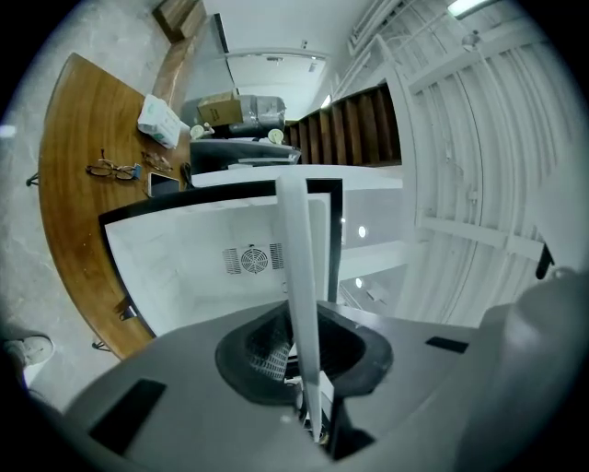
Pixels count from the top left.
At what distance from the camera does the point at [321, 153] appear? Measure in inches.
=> 96.8in
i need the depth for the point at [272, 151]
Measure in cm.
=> 104.3cm
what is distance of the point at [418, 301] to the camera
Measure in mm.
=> 1519mm
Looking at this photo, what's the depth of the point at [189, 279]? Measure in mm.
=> 405mm
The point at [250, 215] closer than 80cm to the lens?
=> yes
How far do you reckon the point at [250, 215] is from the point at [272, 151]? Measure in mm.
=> 908mm
